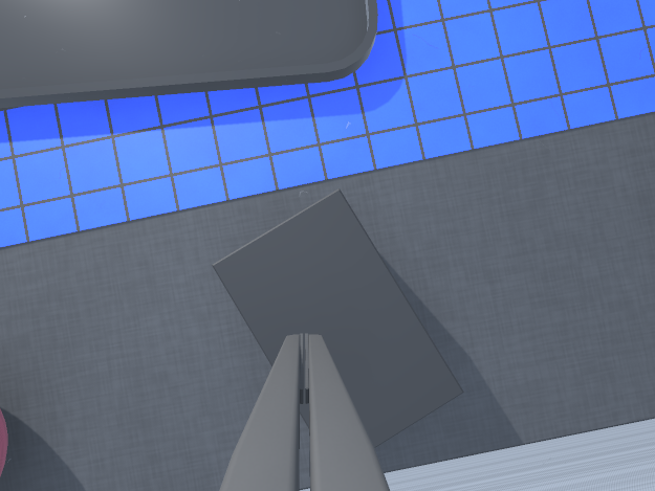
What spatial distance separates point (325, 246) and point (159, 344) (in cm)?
11.6

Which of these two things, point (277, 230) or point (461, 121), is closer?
point (277, 230)

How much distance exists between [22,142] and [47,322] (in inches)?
4.08

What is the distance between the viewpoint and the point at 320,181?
202 millimetres

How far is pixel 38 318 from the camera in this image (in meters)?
0.198

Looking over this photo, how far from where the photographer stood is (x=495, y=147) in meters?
0.204

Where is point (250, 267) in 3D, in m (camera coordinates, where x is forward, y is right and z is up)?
(0.157, -0.034, -0.010)

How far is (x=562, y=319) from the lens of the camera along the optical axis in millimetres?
200

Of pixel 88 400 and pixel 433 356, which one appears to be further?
pixel 88 400

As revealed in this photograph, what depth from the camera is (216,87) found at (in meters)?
0.199

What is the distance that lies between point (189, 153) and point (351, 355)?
0.469ft

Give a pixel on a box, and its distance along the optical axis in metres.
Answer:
(343, 306), 0.156 metres

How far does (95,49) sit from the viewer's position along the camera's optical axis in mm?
200

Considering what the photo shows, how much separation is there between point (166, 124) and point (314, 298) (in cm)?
13.6

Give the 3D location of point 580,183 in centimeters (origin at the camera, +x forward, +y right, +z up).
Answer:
(20.3, 14.5, 3.6)

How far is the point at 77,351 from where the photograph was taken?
19.7 centimetres

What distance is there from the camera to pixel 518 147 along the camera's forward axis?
0.669 feet
